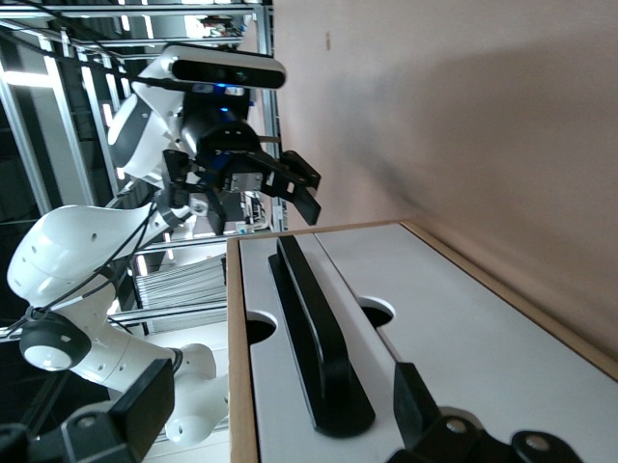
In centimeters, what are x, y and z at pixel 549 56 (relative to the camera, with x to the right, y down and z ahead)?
(14.0, -10.4, 21.7)

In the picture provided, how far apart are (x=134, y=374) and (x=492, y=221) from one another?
67.5 centimetres

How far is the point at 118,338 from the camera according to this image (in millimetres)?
671

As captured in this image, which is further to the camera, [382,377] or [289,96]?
[289,96]

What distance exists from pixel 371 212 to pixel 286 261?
0.308 m

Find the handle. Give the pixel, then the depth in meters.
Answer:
(315, 338), 0.177 meters

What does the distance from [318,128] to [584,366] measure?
0.688 metres

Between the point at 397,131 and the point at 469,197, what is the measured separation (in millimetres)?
151

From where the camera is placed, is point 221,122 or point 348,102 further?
point 348,102

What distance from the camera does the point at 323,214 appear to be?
84.6 centimetres

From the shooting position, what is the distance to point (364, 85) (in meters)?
0.509

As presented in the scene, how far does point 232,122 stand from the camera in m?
0.367

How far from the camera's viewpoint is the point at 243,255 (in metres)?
0.336

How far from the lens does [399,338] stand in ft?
0.711

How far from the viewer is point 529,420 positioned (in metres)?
0.161

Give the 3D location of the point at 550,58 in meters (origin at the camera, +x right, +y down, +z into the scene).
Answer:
(0.140, -0.102, 0.216)

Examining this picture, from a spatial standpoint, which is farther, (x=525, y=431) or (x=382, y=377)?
(x=382, y=377)

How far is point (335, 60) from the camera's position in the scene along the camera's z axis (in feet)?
2.038
